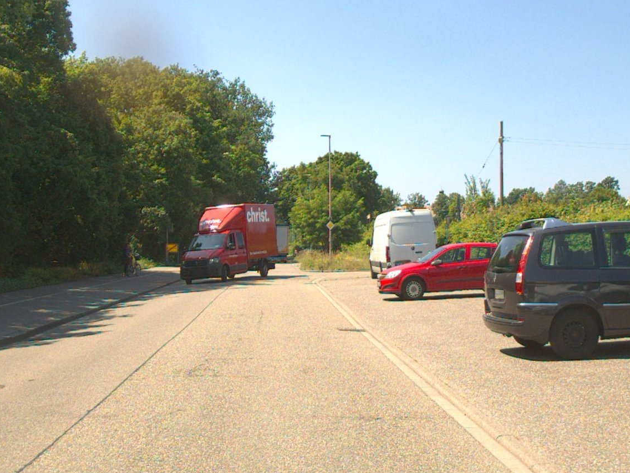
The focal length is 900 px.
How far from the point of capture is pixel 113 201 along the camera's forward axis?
148ft

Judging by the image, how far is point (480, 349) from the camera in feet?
43.4

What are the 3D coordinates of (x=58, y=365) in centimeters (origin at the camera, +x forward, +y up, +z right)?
(1214, -168, -350)

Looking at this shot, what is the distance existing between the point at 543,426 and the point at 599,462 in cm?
148

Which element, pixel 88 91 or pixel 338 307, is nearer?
pixel 338 307

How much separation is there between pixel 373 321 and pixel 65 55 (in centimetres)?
2963

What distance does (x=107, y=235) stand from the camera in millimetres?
47889

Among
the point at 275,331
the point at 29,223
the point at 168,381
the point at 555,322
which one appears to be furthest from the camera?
the point at 29,223

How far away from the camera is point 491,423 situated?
26.0 feet

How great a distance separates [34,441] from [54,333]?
11.2 metres

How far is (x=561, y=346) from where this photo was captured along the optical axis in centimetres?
1192

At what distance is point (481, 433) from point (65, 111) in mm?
39018

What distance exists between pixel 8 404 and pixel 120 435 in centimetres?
236

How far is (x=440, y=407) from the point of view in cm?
880

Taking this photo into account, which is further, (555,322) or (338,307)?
(338,307)

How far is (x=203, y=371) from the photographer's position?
36.8ft

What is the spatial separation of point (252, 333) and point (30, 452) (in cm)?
914

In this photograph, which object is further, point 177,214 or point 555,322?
point 177,214

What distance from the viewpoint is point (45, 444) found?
7.02m

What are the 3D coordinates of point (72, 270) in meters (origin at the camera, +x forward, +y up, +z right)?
(40.02, -1.44, -10.89)

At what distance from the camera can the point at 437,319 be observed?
18.6 meters

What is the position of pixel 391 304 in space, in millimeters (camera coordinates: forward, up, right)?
(23025, -1659, 1962)

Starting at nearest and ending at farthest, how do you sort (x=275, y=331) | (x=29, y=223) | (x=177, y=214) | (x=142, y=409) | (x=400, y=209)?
(x=142, y=409) < (x=275, y=331) < (x=400, y=209) < (x=29, y=223) < (x=177, y=214)
